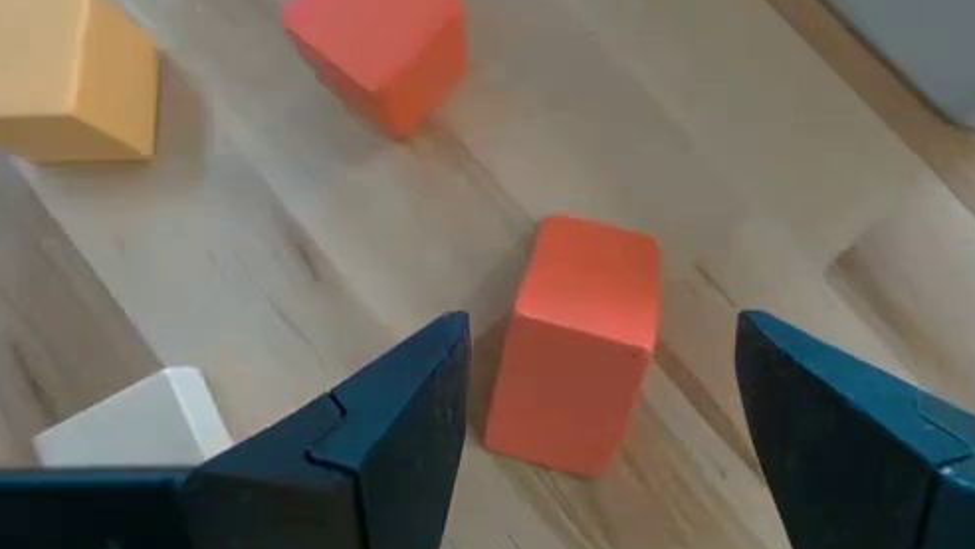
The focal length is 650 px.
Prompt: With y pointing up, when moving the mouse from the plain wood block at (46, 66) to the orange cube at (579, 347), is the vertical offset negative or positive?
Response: negative

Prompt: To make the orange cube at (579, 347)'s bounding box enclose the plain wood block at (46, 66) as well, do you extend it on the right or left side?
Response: left

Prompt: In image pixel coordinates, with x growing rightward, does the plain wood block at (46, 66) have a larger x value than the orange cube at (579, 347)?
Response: no

